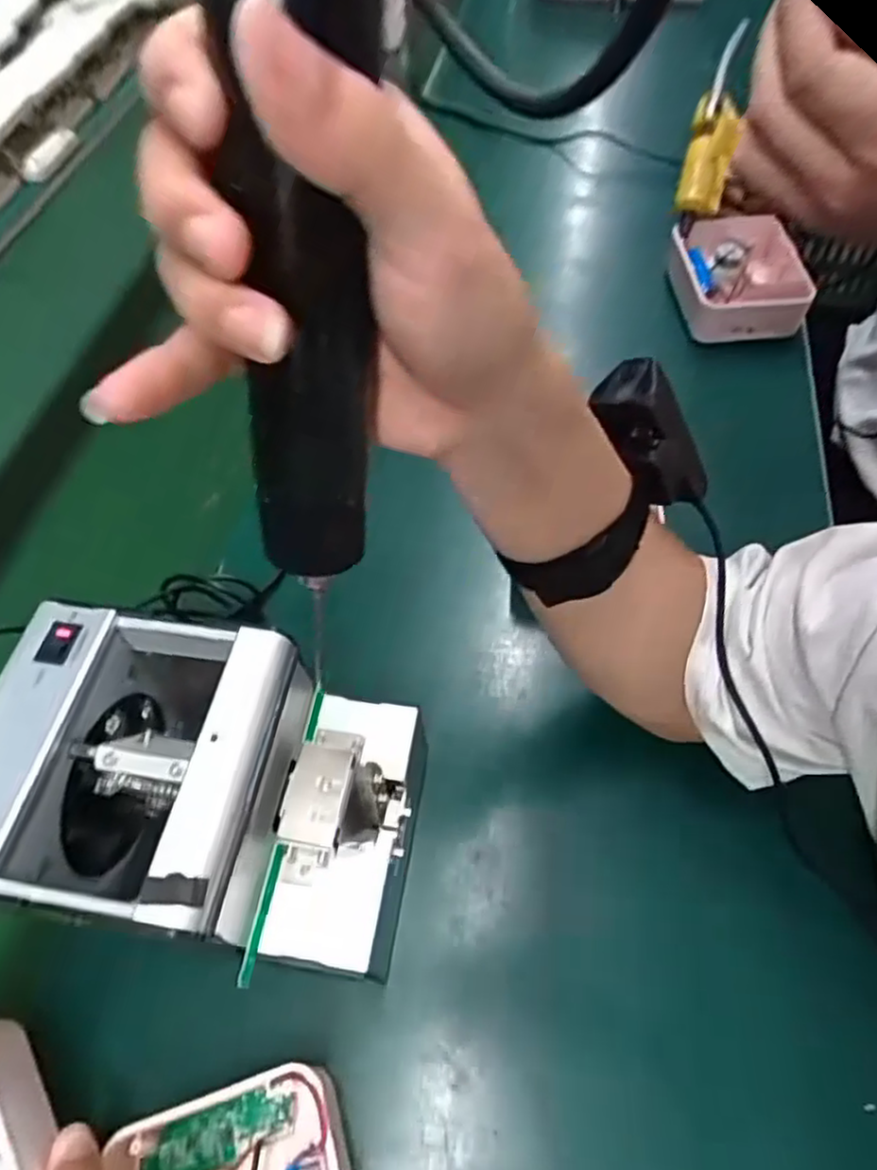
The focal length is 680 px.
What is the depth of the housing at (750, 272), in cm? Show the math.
Edge pixels: (668, 281), (813, 282)
Physical size ≈ 13.2 cm
Size in pixels = √((813 − 668)² + (282 − 281)²) = 145 px
Depth = focal length × physical size ÷ size in pixels = 680 × 13.2 ÷ 145 = 61.9 cm
